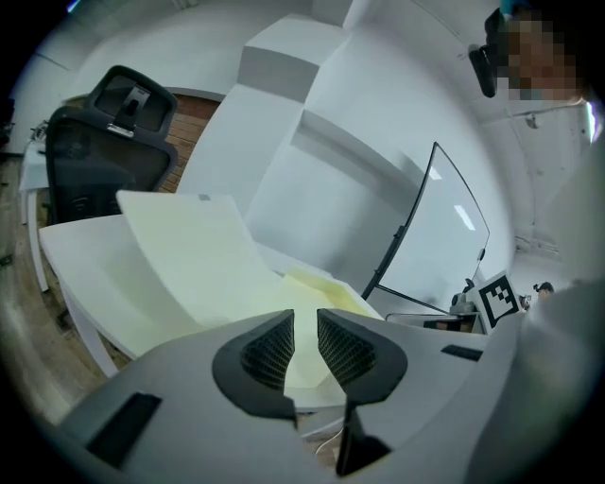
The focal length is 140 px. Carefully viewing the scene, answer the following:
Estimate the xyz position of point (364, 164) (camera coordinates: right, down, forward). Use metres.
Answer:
(0.388, -0.489, 0.808)

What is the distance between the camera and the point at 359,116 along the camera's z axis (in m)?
0.60

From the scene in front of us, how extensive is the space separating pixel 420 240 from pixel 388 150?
0.53m

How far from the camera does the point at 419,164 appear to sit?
700 mm

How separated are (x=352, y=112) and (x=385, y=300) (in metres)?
1.33

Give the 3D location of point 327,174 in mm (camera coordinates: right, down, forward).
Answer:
(143, -394, 800)

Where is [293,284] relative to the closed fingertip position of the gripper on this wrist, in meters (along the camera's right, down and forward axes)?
(-0.039, 0.081, 0.317)

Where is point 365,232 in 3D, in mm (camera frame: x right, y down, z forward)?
(411, -55, 904)

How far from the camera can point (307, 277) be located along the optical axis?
0.44m

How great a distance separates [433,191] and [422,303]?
0.70 m

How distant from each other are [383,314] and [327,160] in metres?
1.29

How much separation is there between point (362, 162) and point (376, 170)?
0.376ft

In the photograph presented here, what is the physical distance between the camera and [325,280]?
442mm

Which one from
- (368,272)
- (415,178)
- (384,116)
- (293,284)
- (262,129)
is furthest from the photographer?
(368,272)

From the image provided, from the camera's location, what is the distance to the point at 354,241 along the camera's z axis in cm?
90.8

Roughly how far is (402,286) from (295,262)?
602mm

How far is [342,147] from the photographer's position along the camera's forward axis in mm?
771

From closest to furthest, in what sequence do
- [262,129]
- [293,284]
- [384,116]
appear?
[293,284], [262,129], [384,116]

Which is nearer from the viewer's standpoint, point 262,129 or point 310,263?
point 262,129

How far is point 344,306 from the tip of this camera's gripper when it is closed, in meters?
0.34

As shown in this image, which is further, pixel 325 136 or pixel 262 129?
pixel 325 136

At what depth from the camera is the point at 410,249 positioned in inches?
24.96

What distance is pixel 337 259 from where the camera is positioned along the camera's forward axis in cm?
91.8

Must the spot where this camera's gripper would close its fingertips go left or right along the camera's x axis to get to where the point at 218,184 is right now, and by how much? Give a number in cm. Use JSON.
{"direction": "left", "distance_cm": 39.7}

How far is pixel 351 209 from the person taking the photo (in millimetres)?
861

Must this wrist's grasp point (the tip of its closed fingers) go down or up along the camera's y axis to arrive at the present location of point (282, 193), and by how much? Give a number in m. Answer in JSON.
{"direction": "up", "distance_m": 0.324}

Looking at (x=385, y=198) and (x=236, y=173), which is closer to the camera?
(x=236, y=173)
